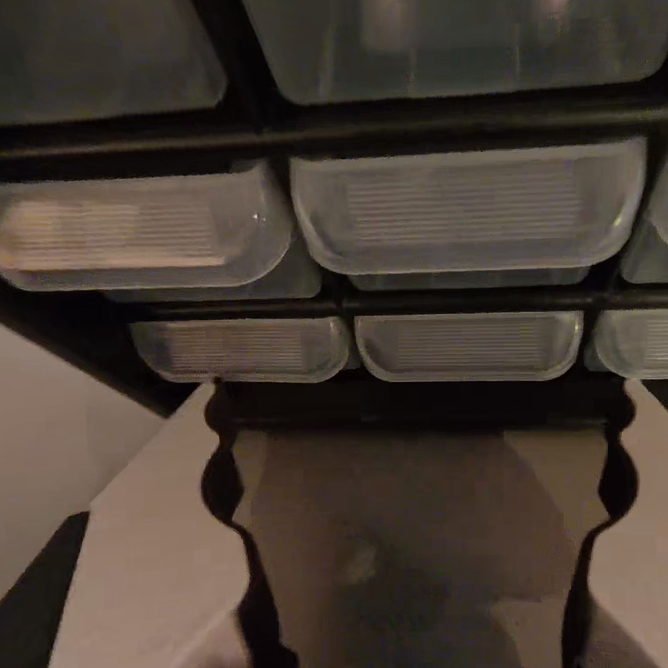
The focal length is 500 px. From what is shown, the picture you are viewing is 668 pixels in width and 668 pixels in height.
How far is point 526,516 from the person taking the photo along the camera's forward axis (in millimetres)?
143

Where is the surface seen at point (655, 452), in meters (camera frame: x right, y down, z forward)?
(0.064, 0.023, 0.086)

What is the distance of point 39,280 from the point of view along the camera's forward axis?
0.10 metres

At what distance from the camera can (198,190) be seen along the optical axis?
0.09 metres

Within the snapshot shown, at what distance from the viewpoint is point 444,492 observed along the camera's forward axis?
0.506ft

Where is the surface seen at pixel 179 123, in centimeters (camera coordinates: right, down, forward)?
(-2.1, -3.0, 8.7)

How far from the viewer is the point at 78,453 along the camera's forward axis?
199 millimetres

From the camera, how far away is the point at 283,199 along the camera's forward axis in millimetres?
94

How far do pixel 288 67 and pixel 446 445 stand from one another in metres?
0.12

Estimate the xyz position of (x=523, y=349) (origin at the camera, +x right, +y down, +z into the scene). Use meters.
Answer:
(0.047, 0.005, 0.117)

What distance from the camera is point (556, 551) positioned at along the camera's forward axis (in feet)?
0.44

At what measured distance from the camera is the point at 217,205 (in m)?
0.09

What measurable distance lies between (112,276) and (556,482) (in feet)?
0.43

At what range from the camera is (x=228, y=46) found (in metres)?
0.07
